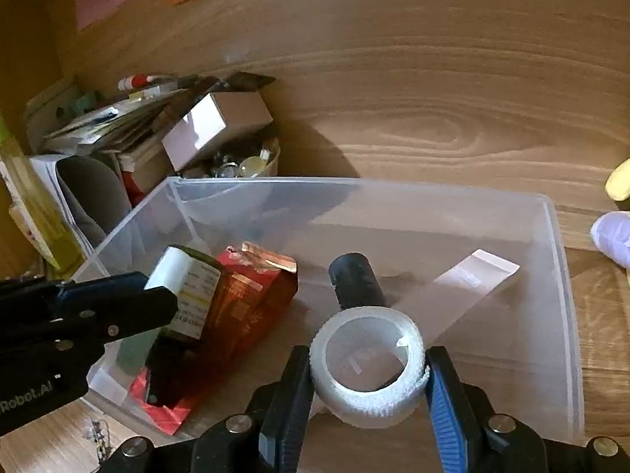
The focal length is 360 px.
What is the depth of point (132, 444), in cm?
6.4
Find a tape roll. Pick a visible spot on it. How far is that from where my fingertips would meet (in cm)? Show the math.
Where the fingertips would meet: pixel (368, 367), depth: about 12.9 cm
Tape roll: pixel (361, 346), depth: about 12.2 cm
Forward = object depth - fingertip depth = 12.2 - 12.9 = -0.7 cm
Right of the fingertips: about -0.3 cm
Down from the fingertips: about -1.0 cm
Distance = sqrt(forward^2 + right^2 + down^2) = sqrt((-0.7)^2 + (-0.3)^2 + (-1.0)^2) = 1.3 cm
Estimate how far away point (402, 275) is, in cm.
23.3
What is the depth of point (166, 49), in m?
0.27
